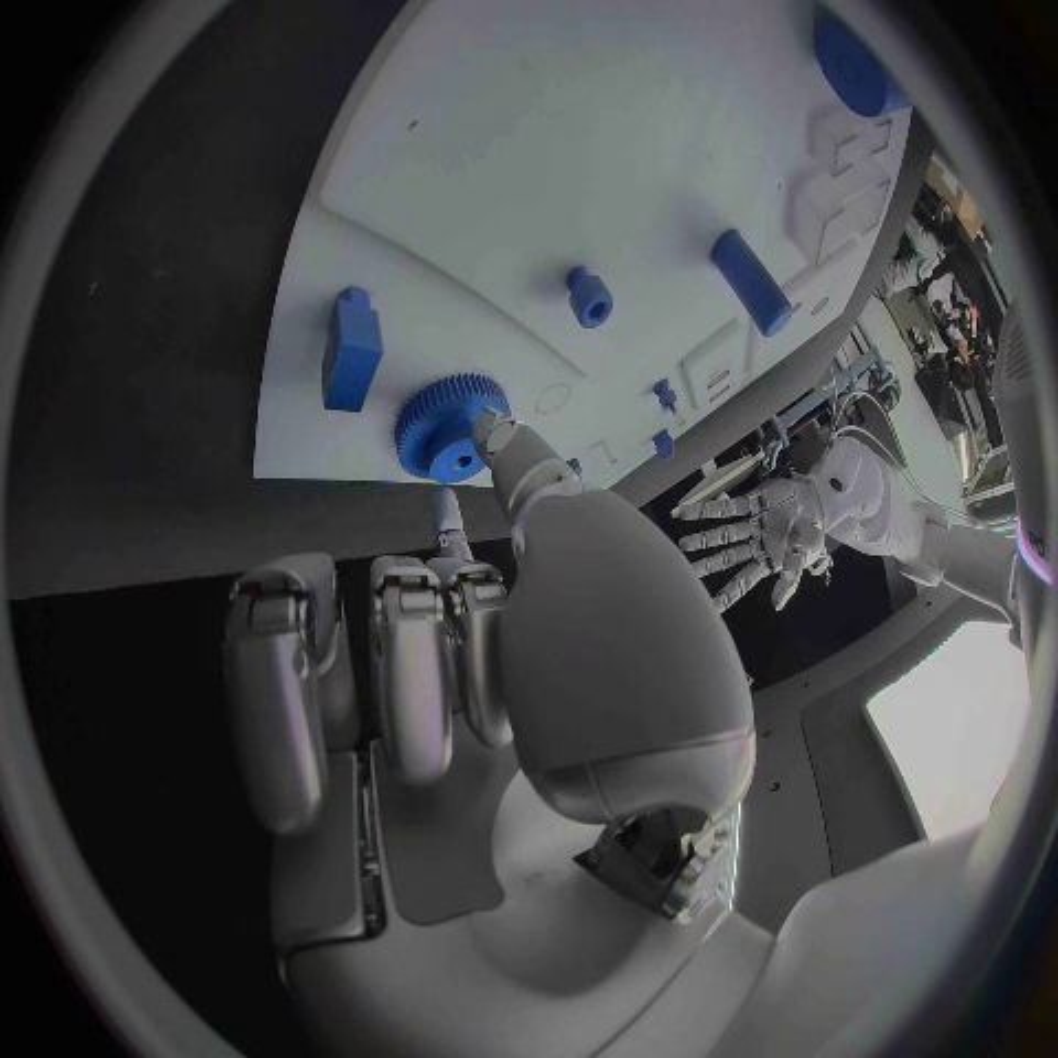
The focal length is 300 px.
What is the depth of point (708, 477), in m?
1.469
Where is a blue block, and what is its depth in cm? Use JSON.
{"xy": [351, 351], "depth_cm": 6.3}
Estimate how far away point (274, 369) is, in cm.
7.5
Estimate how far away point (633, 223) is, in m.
0.072
